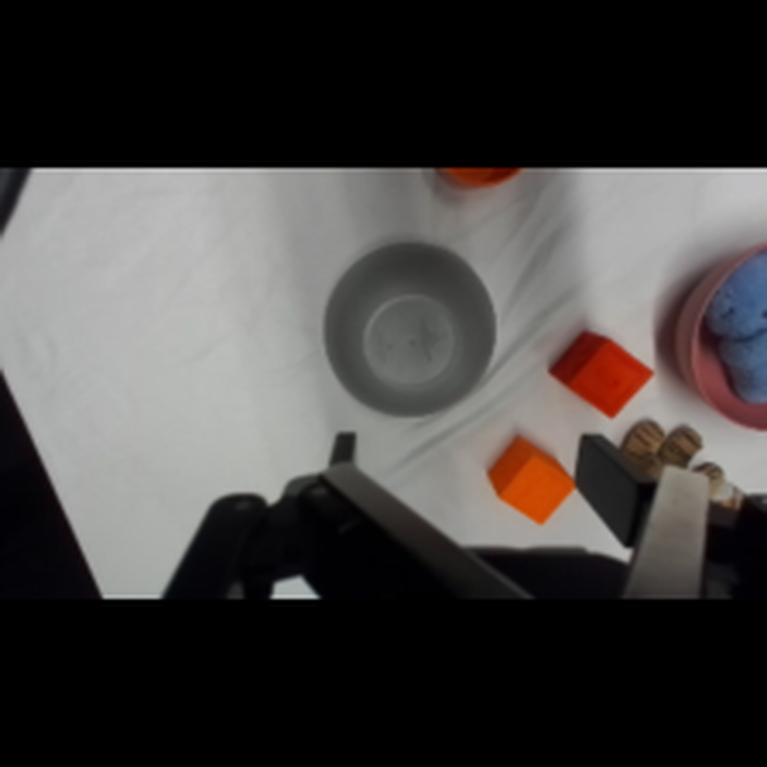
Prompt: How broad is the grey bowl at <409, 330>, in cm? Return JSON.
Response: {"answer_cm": 16.4}

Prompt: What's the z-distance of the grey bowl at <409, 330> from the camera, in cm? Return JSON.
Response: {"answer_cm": 36.5}

